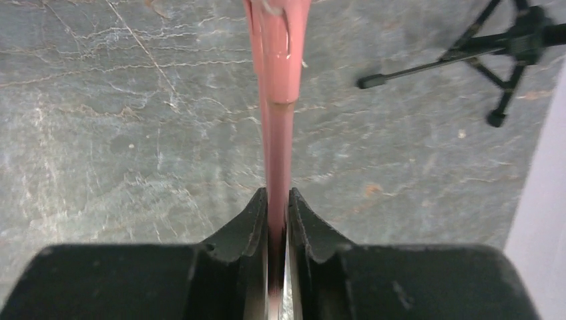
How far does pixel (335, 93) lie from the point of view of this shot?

About 23.9cm

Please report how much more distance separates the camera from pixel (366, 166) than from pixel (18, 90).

About 10.8cm

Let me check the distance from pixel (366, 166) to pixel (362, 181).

About 1.4cm

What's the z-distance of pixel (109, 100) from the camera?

About 18.0cm

